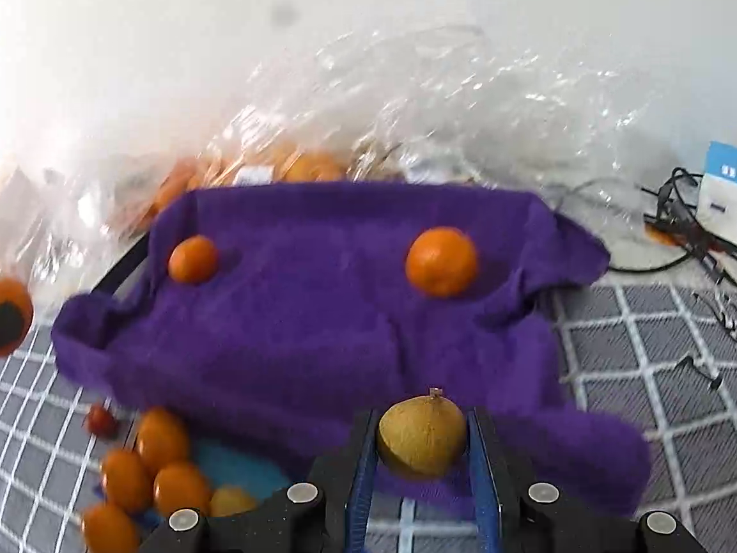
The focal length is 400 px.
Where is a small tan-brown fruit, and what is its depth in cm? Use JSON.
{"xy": [421, 436], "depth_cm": 10.4}
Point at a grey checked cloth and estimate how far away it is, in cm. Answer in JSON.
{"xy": [638, 344], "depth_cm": 20.4}
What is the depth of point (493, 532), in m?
0.069
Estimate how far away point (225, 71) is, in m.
0.361
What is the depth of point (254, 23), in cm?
32.1
